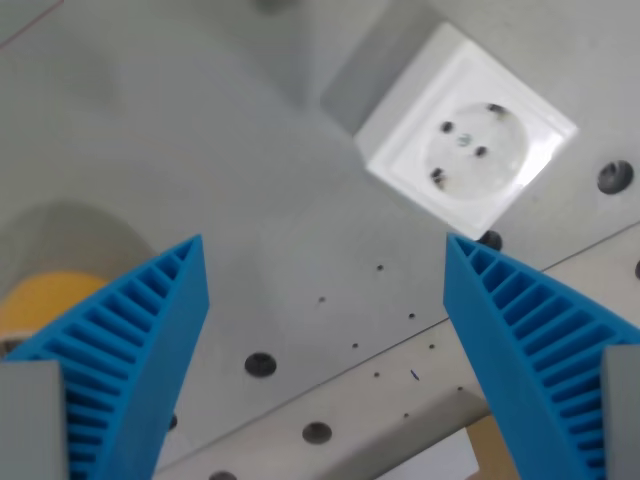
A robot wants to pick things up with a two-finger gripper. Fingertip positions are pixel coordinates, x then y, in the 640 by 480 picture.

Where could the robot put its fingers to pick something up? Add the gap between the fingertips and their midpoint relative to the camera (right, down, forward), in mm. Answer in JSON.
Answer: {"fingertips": [[380, 191], [539, 66]], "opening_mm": 85, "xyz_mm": [59, -50, 267]}

